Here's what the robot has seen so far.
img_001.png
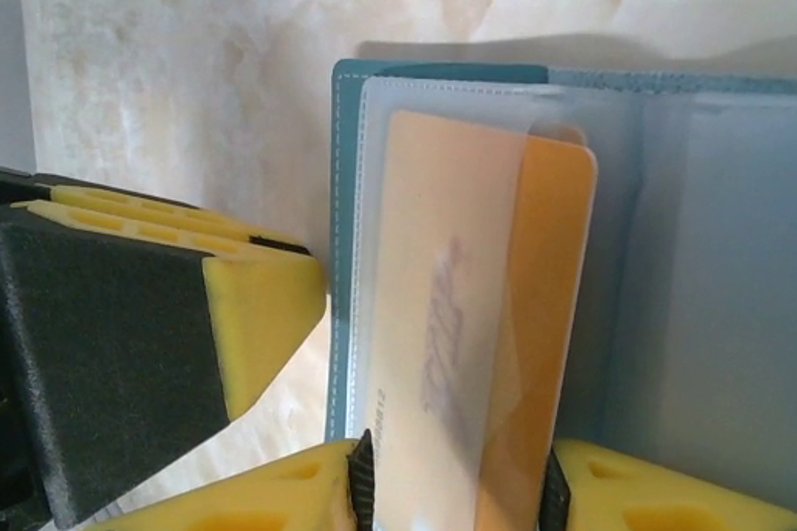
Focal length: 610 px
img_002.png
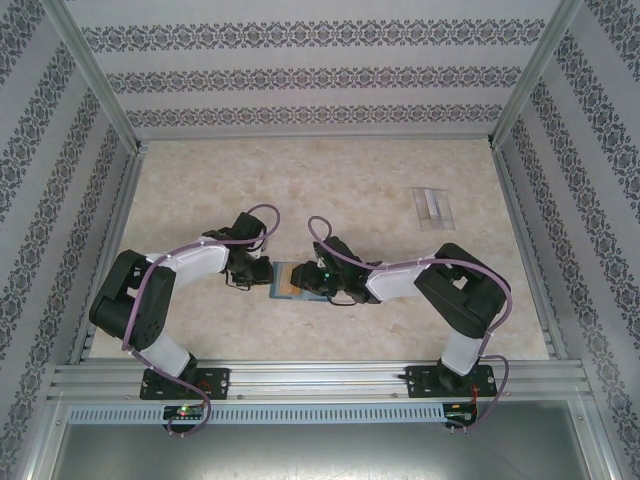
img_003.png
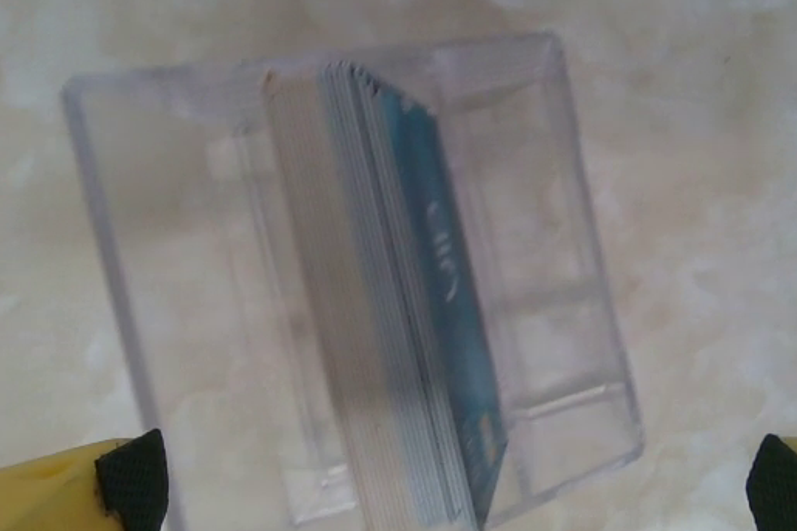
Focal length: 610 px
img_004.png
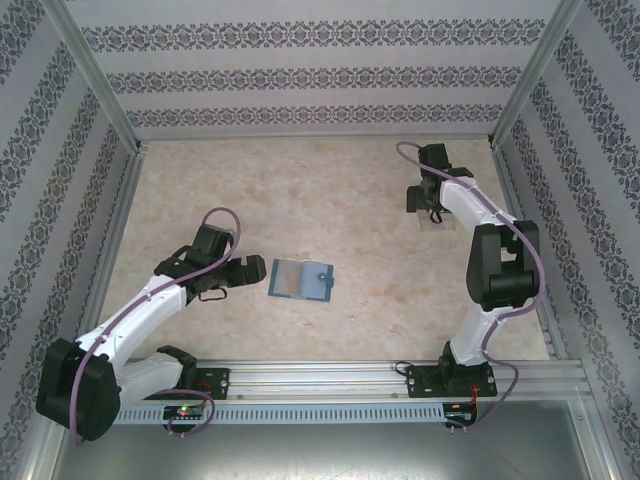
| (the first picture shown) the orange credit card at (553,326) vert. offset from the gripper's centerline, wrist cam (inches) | up: 1 |
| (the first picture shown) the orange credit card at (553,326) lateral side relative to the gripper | right |
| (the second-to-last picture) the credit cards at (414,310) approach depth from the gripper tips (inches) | 1 |
